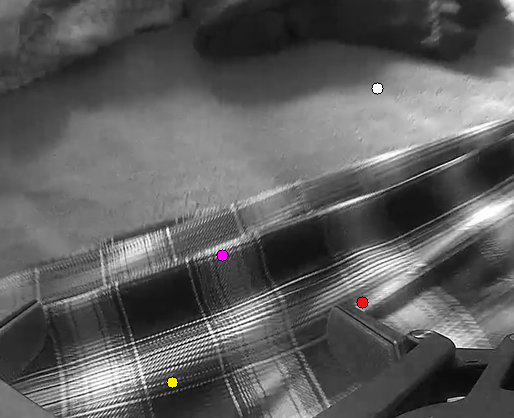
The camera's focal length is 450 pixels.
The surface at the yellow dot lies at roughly 6.2 inches from the camera.
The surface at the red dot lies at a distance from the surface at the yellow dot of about 3.1 inches.
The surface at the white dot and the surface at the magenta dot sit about 6.4 inches from each other.
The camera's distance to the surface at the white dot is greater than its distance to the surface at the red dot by 4.1 inches.
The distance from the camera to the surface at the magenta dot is 7.4 inches.
